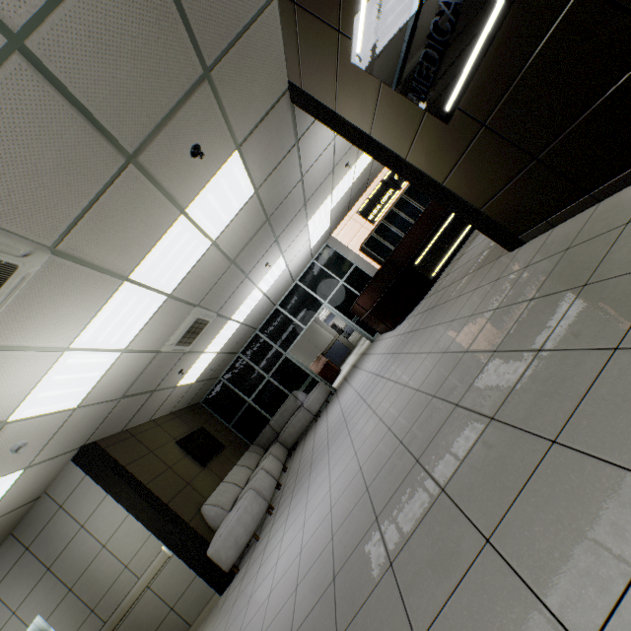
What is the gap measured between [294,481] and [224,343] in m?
3.96

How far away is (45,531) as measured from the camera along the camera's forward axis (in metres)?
5.16

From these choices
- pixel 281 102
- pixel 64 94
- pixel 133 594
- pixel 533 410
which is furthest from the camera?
pixel 133 594

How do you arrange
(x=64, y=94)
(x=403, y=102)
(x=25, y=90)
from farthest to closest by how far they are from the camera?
(x=403, y=102) → (x=64, y=94) → (x=25, y=90)

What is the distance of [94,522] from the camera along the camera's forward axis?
516 centimetres

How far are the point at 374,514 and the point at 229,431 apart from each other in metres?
8.44

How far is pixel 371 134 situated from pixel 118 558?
7237mm

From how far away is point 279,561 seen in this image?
3.55 meters

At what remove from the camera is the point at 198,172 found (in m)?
3.44

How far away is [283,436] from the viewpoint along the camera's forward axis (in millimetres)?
9211

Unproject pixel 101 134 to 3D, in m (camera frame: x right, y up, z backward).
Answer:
(-1.58, 1.34, -2.33)

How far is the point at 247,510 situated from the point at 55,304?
446 centimetres

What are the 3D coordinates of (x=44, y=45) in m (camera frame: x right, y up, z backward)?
(-1.52, 1.51, -1.77)

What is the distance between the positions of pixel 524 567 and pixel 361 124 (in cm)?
392

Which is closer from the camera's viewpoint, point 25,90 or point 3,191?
point 25,90

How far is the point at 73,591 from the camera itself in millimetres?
5035

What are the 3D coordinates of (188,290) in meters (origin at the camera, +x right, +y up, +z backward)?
(-1.98, 0.39, -4.94)

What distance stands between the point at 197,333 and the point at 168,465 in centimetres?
276

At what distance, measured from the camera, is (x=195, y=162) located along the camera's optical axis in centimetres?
331

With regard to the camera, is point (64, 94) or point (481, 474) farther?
point (64, 94)

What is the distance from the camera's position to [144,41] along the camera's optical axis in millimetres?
2180

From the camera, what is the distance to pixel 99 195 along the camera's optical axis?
2.65 meters
